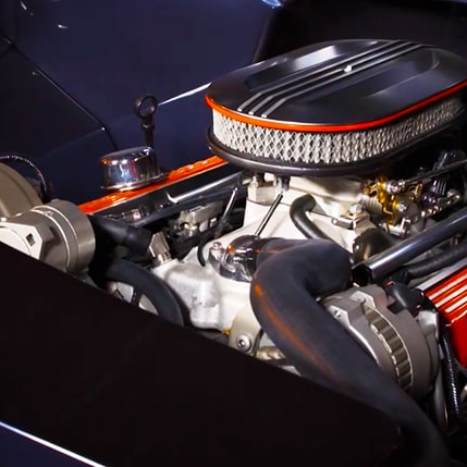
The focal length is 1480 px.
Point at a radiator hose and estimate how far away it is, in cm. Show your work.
Position in the image: (146, 287)
Opposite edges: (110, 261), (183, 321)
Apparent size = √((183 - 110)² + (321 - 261)²) = 94 px
Physical size ≈ 11.3 cm
Distance = focal length · physical size / apparent size = 1480 · 11.3 / 94 = 177.9 cm
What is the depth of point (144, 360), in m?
1.42
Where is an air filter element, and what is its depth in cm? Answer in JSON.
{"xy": [335, 106], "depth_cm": 177.1}
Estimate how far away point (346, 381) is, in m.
1.46
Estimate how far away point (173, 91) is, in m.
2.35
